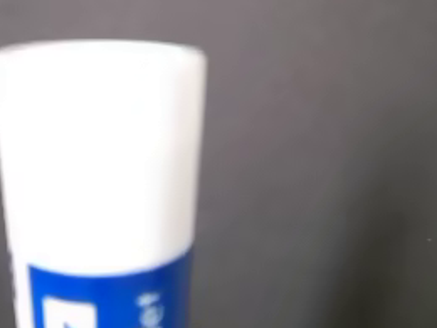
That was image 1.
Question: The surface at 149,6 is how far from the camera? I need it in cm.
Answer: Approximately 16.7 centimetres

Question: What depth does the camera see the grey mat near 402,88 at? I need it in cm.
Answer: Approximately 16.4 centimetres

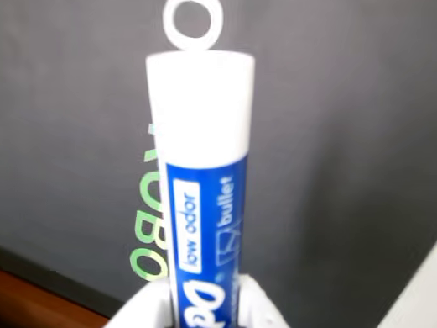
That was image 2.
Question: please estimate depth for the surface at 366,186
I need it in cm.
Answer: Approximately 19.5 centimetres

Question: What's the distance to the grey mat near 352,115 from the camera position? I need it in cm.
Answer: Approximately 18.1 centimetres

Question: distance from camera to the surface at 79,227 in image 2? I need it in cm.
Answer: Approximately 28.6 centimetres

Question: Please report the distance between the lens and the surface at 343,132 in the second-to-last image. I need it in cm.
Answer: Approximately 16.8 centimetres

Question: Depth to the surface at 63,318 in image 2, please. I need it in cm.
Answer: Approximately 163.4 centimetres

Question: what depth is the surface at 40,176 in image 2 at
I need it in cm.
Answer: Approximately 27.3 centimetres

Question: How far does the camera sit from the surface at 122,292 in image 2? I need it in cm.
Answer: Approximately 30.5 centimetres

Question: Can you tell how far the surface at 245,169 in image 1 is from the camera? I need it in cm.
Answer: Approximately 17.5 centimetres

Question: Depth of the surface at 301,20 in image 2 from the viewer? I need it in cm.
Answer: Approximately 16.9 centimetres

